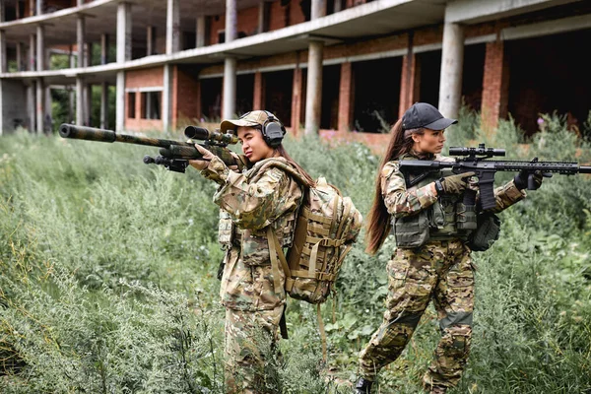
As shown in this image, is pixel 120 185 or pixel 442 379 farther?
pixel 120 185

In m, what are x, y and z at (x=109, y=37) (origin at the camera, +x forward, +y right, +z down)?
(28.14, -10.36, -8.87)

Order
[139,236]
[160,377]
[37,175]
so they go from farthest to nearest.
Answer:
1. [37,175]
2. [139,236]
3. [160,377]

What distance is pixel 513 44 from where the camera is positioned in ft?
35.5

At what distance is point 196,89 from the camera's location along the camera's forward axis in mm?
20219

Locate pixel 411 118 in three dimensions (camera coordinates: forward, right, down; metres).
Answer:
(3.21, 0.74, -0.50)

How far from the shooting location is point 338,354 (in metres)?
4.18

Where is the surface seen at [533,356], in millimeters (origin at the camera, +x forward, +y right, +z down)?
(3465, 1634, 1092)

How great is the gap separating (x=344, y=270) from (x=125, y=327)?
2727 millimetres

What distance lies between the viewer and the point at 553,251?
207 inches

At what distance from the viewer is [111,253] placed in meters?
5.03

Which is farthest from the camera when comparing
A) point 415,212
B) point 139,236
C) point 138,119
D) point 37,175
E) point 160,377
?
point 138,119

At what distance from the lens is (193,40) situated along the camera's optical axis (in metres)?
24.4

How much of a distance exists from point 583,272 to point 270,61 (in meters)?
13.8

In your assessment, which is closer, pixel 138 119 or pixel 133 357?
pixel 133 357

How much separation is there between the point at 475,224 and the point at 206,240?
4236mm

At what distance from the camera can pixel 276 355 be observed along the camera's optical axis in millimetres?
2639

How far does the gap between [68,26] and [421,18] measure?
21.6m

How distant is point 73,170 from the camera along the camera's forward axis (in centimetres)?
1077

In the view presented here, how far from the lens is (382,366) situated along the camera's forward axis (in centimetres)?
345

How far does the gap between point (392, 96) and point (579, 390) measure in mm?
14217

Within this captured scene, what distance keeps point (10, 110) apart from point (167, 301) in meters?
31.7
